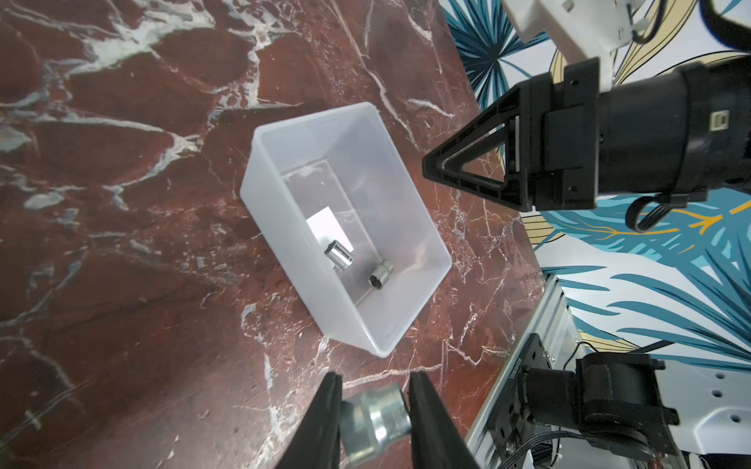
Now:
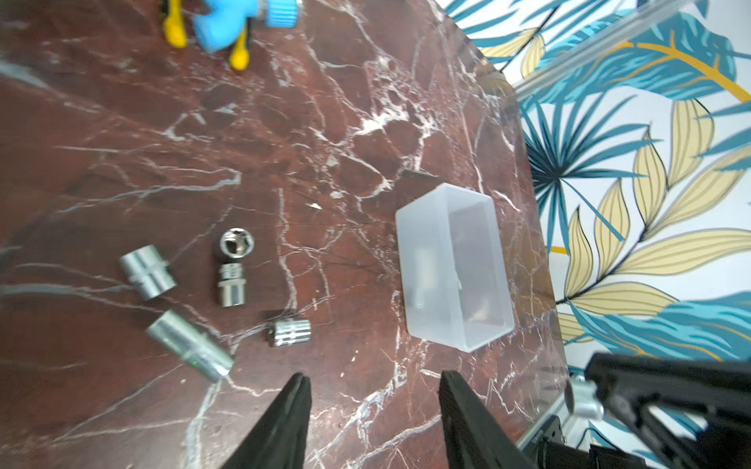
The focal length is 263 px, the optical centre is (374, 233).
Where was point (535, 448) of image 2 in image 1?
[514, 385]
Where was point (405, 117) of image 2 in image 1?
[206, 22]
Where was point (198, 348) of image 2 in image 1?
out of view
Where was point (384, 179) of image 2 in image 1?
[177, 138]
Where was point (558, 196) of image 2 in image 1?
[500, 83]
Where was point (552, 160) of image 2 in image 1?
[485, 39]
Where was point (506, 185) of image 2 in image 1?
[428, 87]
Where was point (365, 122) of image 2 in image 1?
[98, 46]
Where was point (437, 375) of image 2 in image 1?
[355, 382]
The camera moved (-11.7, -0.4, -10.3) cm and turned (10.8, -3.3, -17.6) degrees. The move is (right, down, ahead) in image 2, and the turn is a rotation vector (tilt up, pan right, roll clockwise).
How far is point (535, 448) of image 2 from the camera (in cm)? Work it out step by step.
Match in image 1: (514, 385)
Lens distortion: small, but non-square pixels can throw off triangulation
Depth by eye ~ 41.0 cm
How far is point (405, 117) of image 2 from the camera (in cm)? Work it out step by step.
Match in image 1: (206, 22)
Lens distortion: small, but non-square pixels can throw off triangulation
Depth by eye ~ 35.4 cm
